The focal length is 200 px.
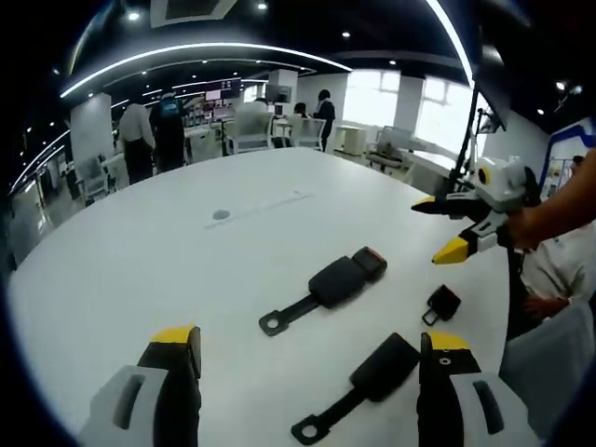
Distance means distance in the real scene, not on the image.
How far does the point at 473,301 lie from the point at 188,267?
506 mm

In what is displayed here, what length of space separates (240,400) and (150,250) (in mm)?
320

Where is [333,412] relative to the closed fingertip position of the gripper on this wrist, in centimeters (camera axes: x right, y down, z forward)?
(2.2, 10.5, 2.3)

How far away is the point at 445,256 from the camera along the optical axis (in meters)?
0.203

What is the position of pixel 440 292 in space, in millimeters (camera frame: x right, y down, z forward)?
(203, 77, 249)

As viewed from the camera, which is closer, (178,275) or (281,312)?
(281,312)

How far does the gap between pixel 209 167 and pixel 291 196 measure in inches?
19.72

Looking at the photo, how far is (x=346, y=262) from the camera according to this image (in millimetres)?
283

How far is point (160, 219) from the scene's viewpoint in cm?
39.4

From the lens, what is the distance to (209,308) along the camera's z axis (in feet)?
0.755

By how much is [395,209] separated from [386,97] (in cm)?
514.9

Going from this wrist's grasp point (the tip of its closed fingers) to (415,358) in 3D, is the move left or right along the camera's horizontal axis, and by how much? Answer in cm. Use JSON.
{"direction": "right", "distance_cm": 11.3}

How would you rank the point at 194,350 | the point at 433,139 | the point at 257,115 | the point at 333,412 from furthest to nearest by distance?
the point at 433,139
the point at 257,115
the point at 333,412
the point at 194,350

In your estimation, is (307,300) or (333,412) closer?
(333,412)

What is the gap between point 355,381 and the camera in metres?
0.160

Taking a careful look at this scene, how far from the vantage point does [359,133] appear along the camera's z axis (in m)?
3.760

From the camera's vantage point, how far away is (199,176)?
25.53 inches

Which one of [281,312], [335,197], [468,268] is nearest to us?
[281,312]

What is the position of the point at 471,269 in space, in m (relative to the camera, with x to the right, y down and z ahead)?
(0.368, 0.061, 0.331)

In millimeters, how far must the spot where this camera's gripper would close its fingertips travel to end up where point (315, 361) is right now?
105

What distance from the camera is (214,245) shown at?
13.22 inches

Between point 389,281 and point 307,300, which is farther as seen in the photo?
point 389,281

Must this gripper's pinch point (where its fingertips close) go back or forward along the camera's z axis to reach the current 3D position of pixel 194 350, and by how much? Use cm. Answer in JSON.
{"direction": "back", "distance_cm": 3.6}

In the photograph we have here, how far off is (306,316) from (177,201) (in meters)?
0.484

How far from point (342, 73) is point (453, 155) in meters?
3.933

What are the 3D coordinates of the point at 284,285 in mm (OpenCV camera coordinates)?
(-33, 61, 278)

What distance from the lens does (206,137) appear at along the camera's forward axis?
96.82 inches
